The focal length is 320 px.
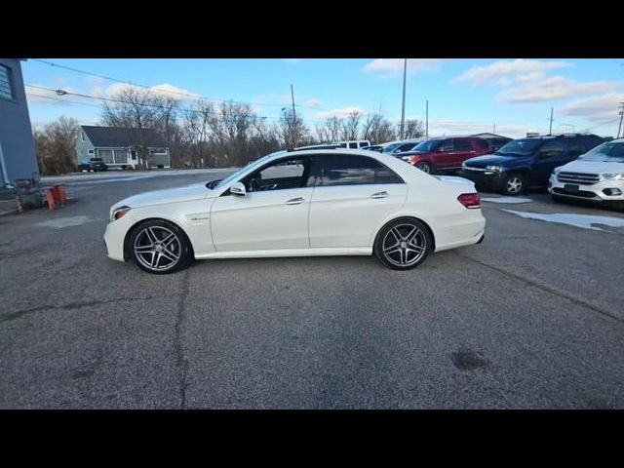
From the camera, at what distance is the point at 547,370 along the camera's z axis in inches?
88.1

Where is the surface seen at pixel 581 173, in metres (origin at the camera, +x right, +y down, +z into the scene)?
(6.61, -1.49, 7.79)

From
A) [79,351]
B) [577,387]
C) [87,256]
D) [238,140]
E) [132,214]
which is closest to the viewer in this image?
[577,387]

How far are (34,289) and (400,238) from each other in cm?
451

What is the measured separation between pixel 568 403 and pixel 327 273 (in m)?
2.58

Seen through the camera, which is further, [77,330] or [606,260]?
[606,260]

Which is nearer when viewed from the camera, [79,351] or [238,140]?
[79,351]

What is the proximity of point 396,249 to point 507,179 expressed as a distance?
789cm

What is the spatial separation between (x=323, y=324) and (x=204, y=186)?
8.94ft

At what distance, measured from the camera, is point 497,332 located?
2709 millimetres

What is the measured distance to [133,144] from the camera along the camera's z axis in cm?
5369

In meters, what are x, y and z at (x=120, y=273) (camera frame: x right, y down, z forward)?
(-2.53, 0.52, 4.19)

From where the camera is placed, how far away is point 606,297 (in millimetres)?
3318

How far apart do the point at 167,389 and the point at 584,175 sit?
31.9 ft

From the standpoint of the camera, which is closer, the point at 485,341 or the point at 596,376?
the point at 596,376

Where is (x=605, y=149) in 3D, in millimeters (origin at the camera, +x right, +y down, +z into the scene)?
(7790, -2235, 8414)

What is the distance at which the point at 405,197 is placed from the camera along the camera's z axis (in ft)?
13.3

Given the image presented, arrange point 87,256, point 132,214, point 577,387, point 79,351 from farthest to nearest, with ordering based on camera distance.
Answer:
point 87,256, point 132,214, point 79,351, point 577,387

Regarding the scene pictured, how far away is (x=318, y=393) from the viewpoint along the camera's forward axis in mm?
2059

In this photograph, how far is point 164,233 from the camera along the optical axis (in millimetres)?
4031

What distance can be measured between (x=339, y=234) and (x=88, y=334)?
9.17ft

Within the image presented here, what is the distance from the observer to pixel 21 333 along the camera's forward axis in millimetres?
2816

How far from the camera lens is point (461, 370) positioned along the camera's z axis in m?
2.25
